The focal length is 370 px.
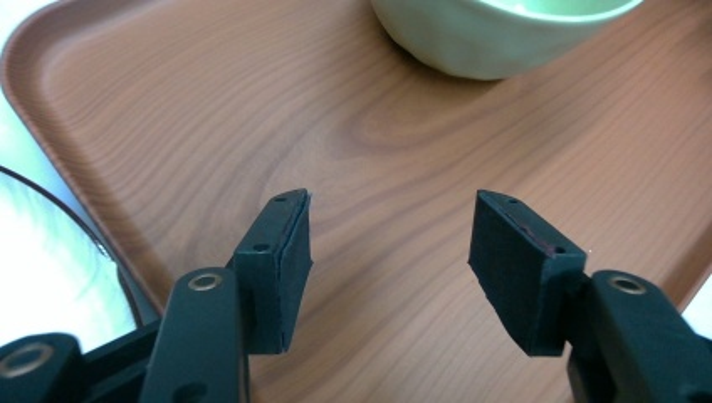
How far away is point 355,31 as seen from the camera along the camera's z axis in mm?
183

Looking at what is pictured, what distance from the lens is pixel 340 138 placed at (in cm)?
16.5

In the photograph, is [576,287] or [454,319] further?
[454,319]

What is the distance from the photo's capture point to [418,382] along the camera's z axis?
0.14m

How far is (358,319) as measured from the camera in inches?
5.63

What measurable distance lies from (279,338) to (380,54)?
0.489ft

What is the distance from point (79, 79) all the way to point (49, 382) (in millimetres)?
149

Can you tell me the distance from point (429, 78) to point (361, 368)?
0.14 m

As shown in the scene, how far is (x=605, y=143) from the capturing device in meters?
0.19

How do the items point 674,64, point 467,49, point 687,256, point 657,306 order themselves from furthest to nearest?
point 674,64
point 687,256
point 467,49
point 657,306

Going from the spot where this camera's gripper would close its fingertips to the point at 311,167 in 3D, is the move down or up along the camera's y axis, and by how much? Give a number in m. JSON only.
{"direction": "up", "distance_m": 0.023}

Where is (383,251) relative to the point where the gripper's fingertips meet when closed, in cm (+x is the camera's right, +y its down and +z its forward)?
(0.2, 1.3, 3.9)

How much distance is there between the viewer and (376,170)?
163mm

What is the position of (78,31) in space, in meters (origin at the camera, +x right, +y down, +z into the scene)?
(-0.121, -0.074, 0.157)

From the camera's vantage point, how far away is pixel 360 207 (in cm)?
15.7

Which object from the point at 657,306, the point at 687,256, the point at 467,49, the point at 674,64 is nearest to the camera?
the point at 657,306

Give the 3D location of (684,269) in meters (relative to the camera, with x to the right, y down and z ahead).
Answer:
(0.156, 0.032, 0.172)

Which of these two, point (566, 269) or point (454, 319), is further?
point (454, 319)

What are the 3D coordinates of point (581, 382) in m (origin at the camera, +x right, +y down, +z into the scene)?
(0.041, 0.033, 0.066)

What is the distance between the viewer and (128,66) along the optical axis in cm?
15.8

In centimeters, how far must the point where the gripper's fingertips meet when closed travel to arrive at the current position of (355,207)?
4.4

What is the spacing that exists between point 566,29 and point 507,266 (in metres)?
0.09

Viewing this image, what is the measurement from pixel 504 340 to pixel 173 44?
0.638 ft

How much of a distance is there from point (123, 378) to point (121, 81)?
139 millimetres

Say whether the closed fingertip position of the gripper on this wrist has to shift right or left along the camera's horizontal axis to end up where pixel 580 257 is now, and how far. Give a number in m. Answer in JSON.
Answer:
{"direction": "right", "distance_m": 0.034}

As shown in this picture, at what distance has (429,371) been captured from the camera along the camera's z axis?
14.2 centimetres

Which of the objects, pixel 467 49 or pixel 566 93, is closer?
pixel 467 49
